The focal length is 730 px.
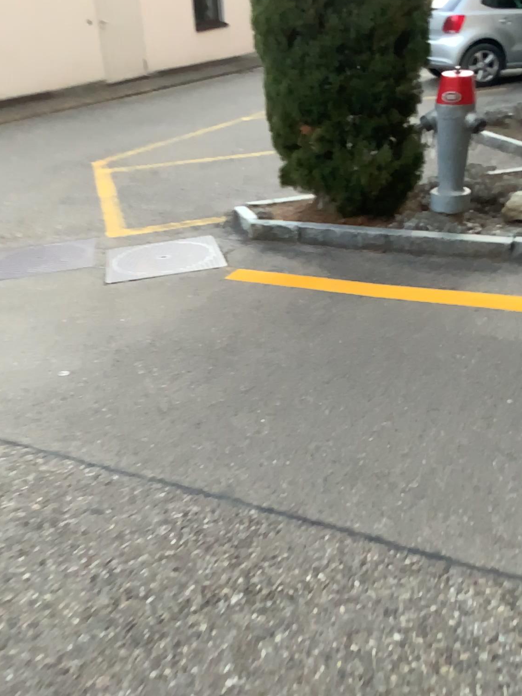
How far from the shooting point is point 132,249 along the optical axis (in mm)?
4574

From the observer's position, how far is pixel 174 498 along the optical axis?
231 centimetres

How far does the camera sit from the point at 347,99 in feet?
13.4

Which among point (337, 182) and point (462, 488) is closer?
point (462, 488)

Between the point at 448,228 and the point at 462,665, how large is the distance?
2.92 meters

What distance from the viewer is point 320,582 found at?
1.95 metres

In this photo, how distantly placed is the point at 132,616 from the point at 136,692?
0.23 m

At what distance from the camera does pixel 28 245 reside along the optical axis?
16.1ft

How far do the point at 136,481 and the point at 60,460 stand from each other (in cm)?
33

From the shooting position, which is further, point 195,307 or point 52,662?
point 195,307

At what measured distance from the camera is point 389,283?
365cm

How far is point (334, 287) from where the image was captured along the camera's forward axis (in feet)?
12.1

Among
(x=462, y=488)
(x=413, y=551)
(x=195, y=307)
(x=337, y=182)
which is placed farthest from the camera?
(x=337, y=182)

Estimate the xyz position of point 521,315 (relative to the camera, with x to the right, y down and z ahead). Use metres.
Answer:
(1.13, -0.14, 3.18)

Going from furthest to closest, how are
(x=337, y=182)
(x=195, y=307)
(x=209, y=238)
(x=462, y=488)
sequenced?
(x=209, y=238) > (x=337, y=182) > (x=195, y=307) > (x=462, y=488)

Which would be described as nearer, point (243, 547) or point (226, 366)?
point (243, 547)

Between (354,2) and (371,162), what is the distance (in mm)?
879

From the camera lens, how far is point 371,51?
395 cm

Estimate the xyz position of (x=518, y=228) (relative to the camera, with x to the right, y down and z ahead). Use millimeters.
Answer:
(1430, -666, 4048)

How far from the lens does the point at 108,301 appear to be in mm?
3851

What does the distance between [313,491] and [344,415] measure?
0.44 m

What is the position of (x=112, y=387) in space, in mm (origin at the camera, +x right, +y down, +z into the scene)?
(-606, 161, 3002)

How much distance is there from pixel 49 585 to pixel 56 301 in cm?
216
